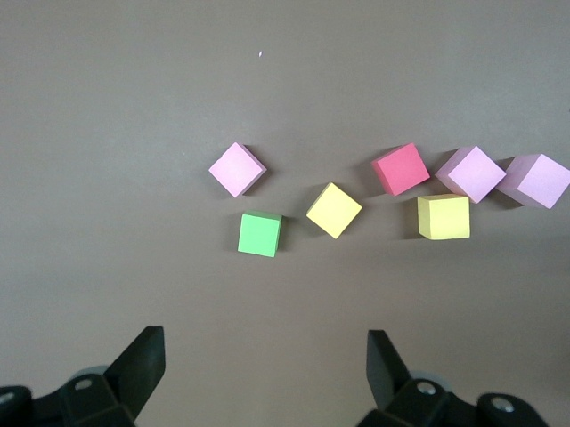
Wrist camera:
(1) Is the yellow block at (333,211) broader than 10 centimetres?
(A) No
(B) Yes
Solution: A
(2) which way does the yellow block at (333,211) need to move to get to the pink block at (236,169)? left or right?
(A) right
(B) left
Solution: B
(3) Toward which side of the frame must the pink cube at (469,173) be moved to get to the yellow block at (333,211)? Choose left or right.
(A) left
(B) right
Solution: A
(4) Is the 16 centimetres finger gap too small to fit the pink block at (236,169)?
(A) No
(B) Yes
Solution: A
(5) Please say whether the pink cube at (469,173) is narrow enough for gripper fingers that open to 3.6 centimetres.
(A) Yes
(B) No
Solution: B
